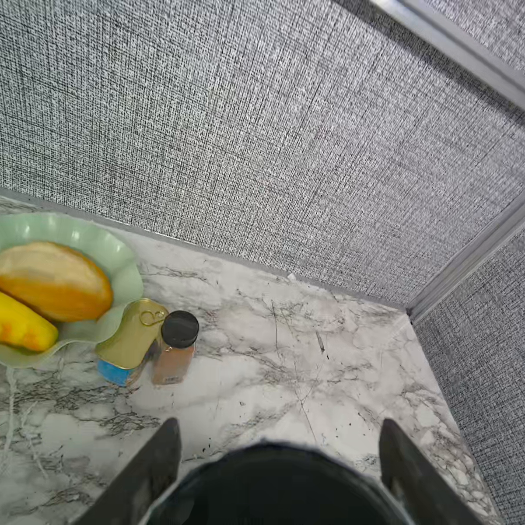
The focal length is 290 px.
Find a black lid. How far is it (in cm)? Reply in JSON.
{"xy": [181, 327], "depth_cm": 34.5}
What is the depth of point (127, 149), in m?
0.513
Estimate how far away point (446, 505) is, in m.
0.062
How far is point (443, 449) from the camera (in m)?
0.521
